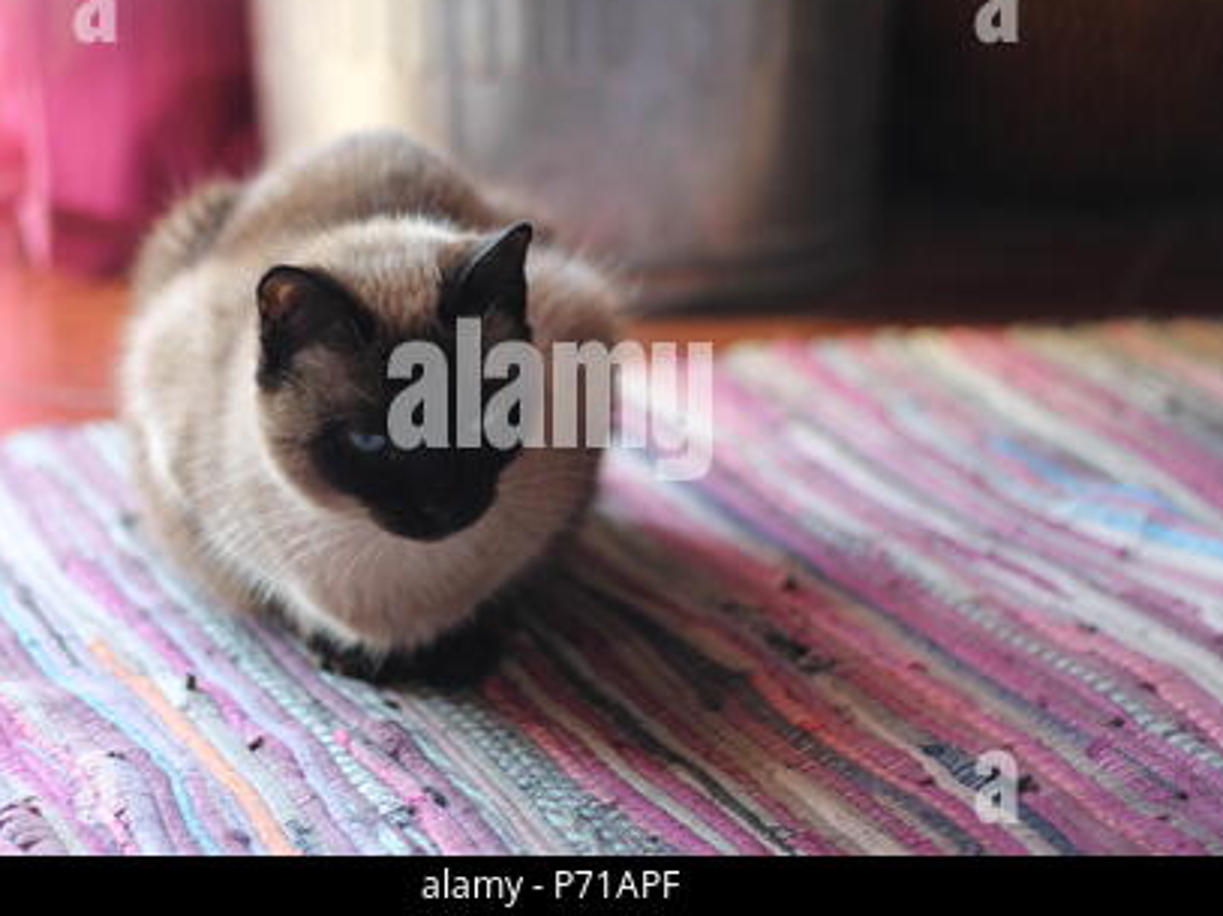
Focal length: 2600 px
Input: Would you mind estimating how wide the siamese cat at <323, 397> is in mm?
Output: 196
Input: What is the depth value of the siamese cat at <323, 397> in mm?
Output: 981
